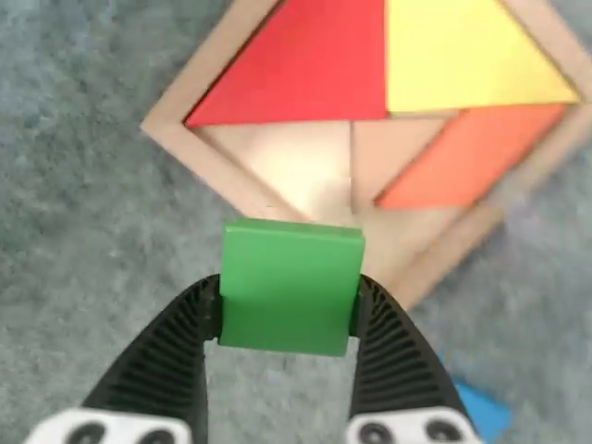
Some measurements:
**the green square, width**
Close to 3.7 centimetres.

